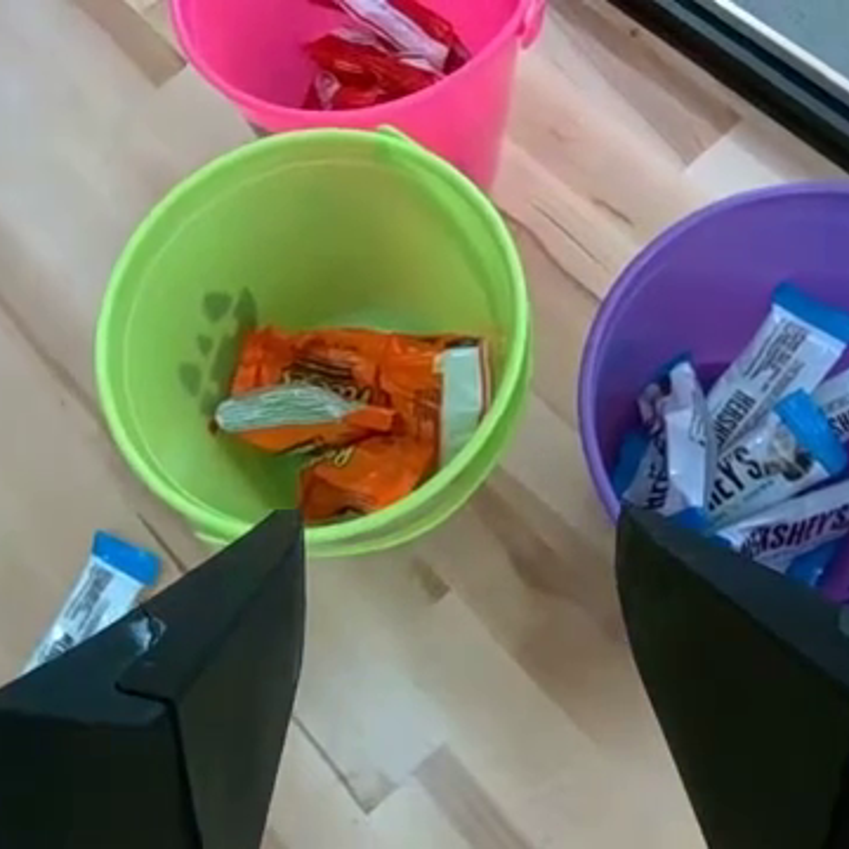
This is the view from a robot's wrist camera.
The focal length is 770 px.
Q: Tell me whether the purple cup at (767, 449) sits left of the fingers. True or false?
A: false
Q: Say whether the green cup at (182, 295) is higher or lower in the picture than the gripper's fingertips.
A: higher
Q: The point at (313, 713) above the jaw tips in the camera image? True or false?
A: false
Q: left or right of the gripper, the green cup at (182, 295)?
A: left
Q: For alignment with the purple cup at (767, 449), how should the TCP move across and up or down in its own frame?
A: right 12.7 centimeters, down 5.8 centimeters
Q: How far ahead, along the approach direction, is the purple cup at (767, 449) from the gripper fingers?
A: approximately 17.6 centimeters
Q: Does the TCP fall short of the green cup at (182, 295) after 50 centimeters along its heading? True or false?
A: false
